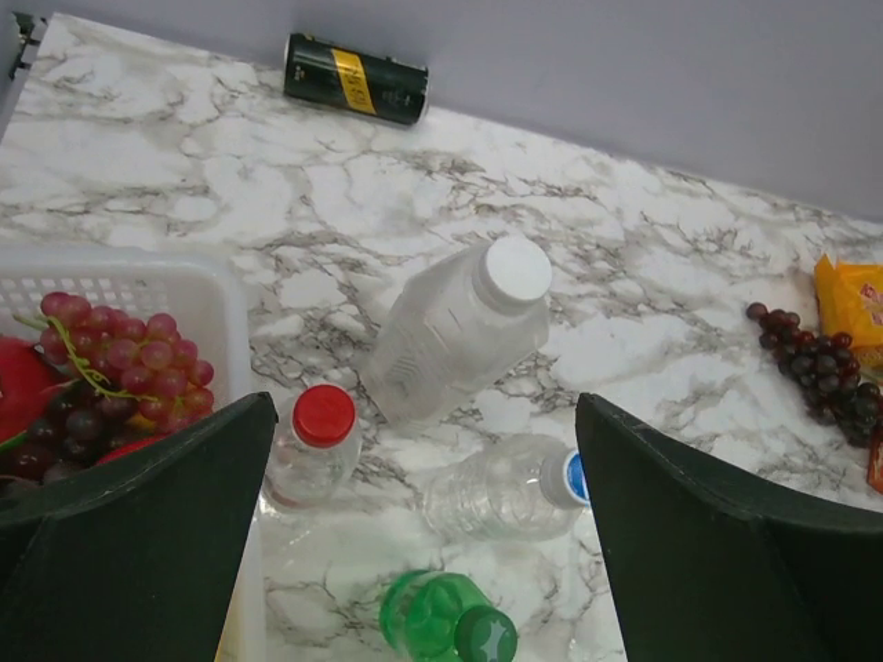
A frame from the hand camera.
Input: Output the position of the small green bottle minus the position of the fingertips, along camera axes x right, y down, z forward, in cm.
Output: (0.1, 14.3, 16.2)
